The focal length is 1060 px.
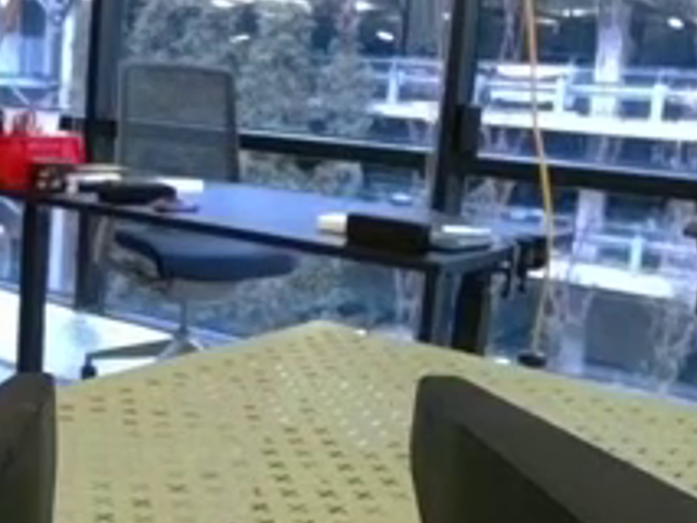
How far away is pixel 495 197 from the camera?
3.618m

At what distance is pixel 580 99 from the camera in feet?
11.465

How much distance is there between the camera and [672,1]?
3356 millimetres

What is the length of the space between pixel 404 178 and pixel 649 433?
3.323 meters

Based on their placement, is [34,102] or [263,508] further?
[34,102]

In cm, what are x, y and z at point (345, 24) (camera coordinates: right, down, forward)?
(-2.7, -83.1, 376.6)

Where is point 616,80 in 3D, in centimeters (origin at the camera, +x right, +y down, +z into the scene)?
(79.1, -55.7, 344.5)

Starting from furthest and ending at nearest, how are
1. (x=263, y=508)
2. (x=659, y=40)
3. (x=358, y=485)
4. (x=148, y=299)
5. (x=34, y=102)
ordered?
(x=34, y=102) > (x=148, y=299) > (x=659, y=40) > (x=358, y=485) > (x=263, y=508)

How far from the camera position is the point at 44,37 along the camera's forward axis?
14.160 feet

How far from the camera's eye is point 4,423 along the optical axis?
0.286 feet

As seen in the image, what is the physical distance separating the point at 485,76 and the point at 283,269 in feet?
3.742

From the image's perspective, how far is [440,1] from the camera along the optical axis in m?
3.617

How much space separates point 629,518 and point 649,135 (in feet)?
11.396

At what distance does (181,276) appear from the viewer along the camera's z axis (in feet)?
9.293

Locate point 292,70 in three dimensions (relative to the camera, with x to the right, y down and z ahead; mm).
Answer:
(-215, -695, 3871)

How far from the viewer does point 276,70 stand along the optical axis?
389.6 centimetres

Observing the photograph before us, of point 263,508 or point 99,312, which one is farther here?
point 99,312

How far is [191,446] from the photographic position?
35.8 centimetres

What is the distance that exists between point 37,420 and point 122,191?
2.544 meters

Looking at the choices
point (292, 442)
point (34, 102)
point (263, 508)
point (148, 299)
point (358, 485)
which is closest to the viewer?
point (263, 508)

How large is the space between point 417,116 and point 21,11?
184.1 cm

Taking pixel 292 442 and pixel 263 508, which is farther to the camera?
pixel 292 442

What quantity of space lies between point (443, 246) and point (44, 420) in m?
2.071
